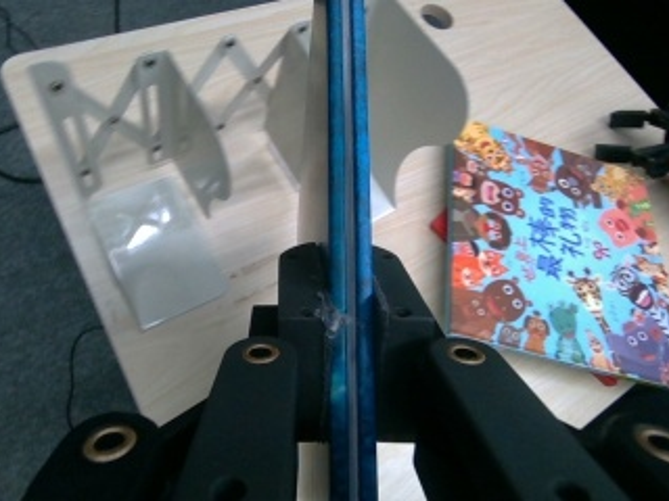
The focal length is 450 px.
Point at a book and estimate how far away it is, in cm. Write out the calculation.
Position in the image: (557, 295)
Edge pixels: (435, 221), (666, 281)
Span in pixels = sqrt((666 - 435)^2 + (281 - 221)^2) = 239 px
Physical span ≈ 26.1 cm
Depth = focal length * physical span / span in pixels = 450 * 26.1 / 239 = 49.1 cm
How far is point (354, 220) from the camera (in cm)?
8.8
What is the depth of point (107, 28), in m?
1.331
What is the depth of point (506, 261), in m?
0.457
